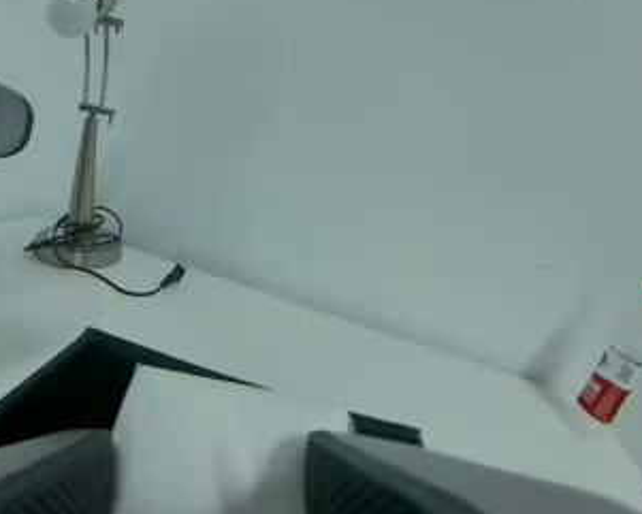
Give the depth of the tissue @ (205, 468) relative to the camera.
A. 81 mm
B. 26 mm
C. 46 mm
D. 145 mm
A. 81 mm
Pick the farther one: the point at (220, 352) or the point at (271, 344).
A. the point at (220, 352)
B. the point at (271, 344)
B. the point at (271, 344)
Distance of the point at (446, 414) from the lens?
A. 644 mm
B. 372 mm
B. 372 mm
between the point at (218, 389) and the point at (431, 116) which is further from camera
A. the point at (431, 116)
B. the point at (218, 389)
A. the point at (431, 116)
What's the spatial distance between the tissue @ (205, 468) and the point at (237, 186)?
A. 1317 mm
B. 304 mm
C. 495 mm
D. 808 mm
C. 495 mm
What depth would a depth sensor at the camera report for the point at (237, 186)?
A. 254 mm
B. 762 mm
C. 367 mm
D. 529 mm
D. 529 mm
